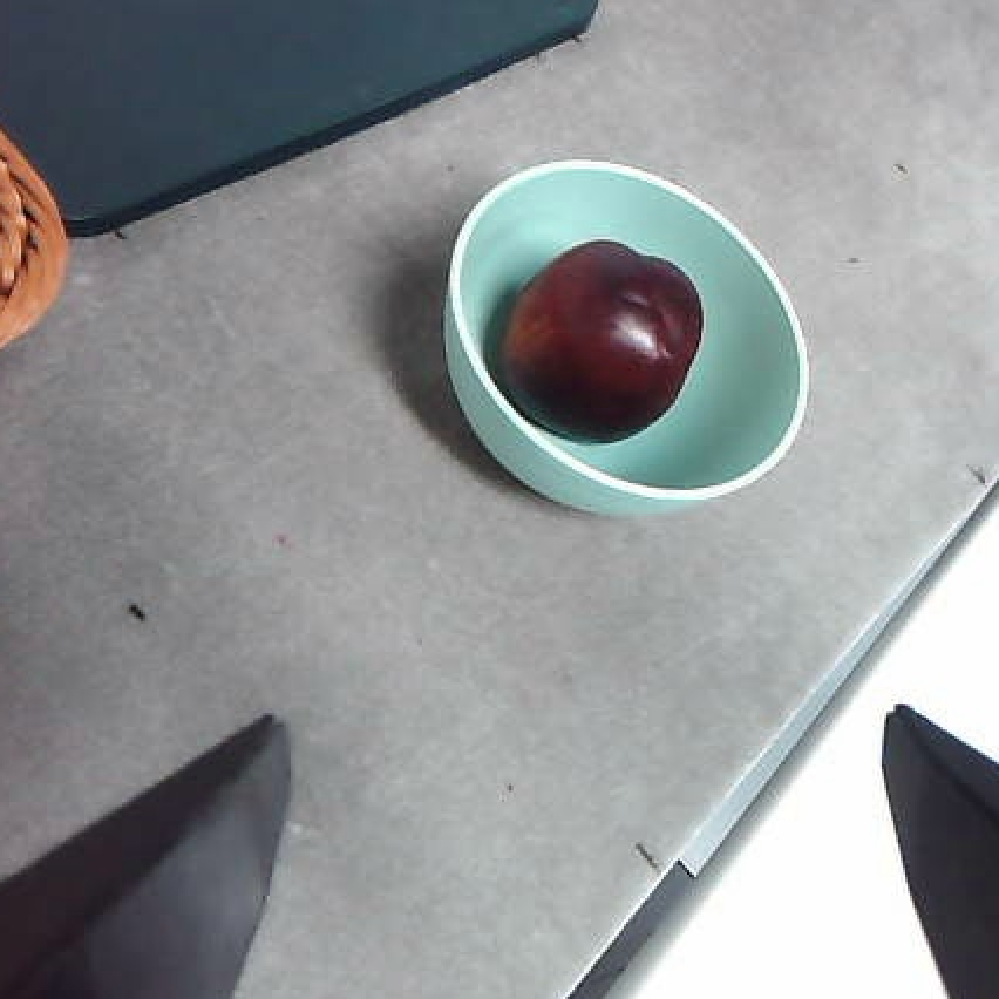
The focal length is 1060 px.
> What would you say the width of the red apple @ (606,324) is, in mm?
58
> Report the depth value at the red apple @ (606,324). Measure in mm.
315
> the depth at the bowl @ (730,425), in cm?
35.4
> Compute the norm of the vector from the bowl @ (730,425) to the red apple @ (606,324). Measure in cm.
6.4
